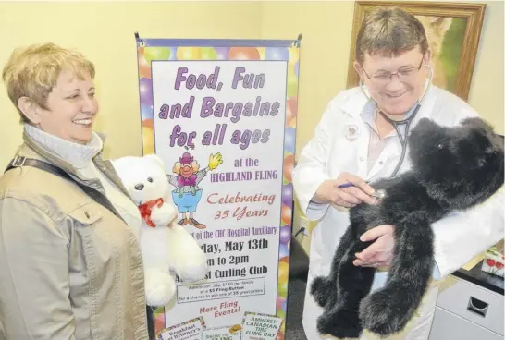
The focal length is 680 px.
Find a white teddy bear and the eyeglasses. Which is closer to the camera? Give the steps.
White teddy bear: pixel (159, 230), depth ≈ 190.5 cm
Eyeglasses: pixel (389, 76), depth ≈ 163.9 cm
Depths: 163.9 < 190.5
Answer: eyeglasses
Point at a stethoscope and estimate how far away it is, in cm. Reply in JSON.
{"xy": [401, 122], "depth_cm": 170.0}
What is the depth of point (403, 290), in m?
1.508
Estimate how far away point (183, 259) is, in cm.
197.1
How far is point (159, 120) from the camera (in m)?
2.164
